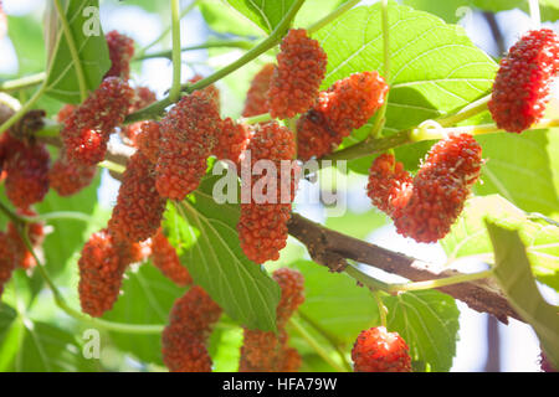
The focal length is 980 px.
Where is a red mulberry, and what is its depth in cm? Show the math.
Pixel: (267, 214)
Opposite edges: (261, 262), (275, 123)
Span in pixels = sqrt((275 - 261)^2 + (262 - 123)^2) = 140 px
True span ≈ 2.5 cm
Depth = focal length * true span / span in pixels = 980 * 2.5 / 140 = 17.5 cm
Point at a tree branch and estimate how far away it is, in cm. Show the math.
Pixel: (367, 252)
Opposite edges: (42, 137), (519, 319)
Span in pixels = sqrt((519 - 42)^2 + (319 - 137)^2) = 511 px
True span ≈ 10.2 cm
Depth = focal length * true span / span in pixels = 980 * 10.2 / 511 = 19.6 cm
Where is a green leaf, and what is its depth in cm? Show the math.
Pixel: (222, 258)
Opposite edges: (186, 200), (267, 330)
Span in pixels = sqrt((267 - 186)^2 + (330 - 200)^2) = 153 px
True span ≈ 3.3 cm
Depth = focal length * true span / span in pixels = 980 * 3.3 / 153 = 21.1 cm
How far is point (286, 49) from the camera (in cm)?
18.1
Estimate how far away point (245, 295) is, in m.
0.212
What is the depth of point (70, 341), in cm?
27.0
